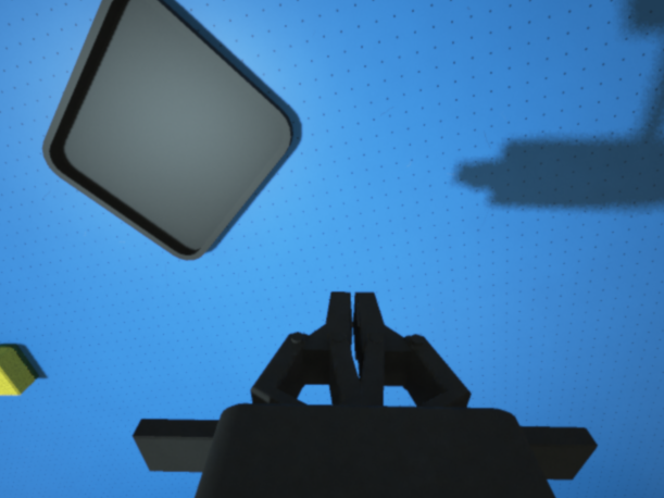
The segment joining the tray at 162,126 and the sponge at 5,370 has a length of 16 inches.
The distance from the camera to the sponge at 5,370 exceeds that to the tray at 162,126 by 5 inches.
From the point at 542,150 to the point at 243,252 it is 12 inches.
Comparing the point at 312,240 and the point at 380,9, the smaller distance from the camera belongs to the point at 380,9.
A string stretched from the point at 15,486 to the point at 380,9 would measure 39 inches.
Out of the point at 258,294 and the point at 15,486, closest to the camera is the point at 258,294.
